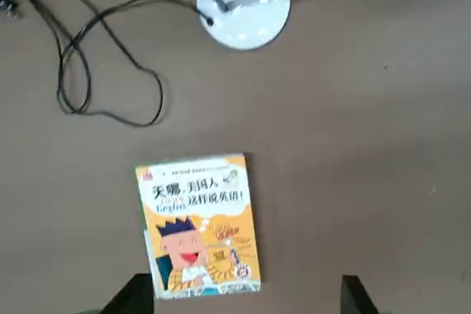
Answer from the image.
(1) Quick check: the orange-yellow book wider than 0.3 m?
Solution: nope
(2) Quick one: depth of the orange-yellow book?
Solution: ~0.523 m
